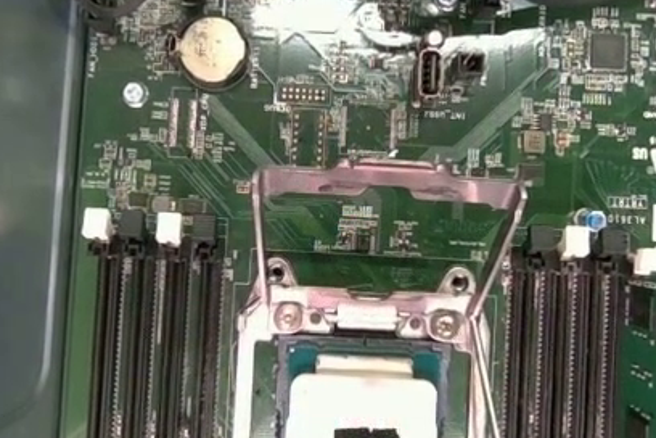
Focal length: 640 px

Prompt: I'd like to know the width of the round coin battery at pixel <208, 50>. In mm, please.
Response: 22

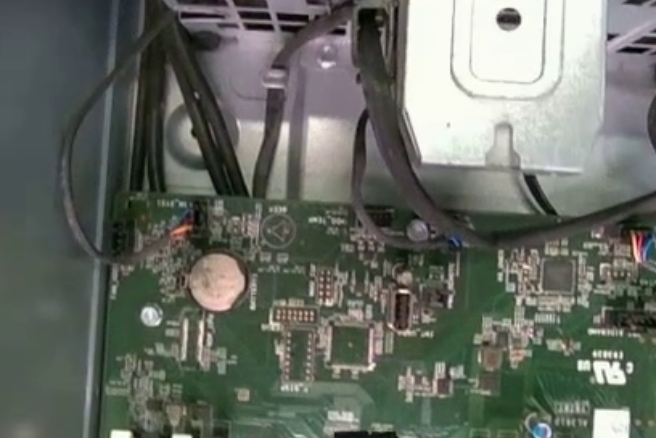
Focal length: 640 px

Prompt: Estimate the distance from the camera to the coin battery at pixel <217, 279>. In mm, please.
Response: 225

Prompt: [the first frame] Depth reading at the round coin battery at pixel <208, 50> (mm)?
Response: 192

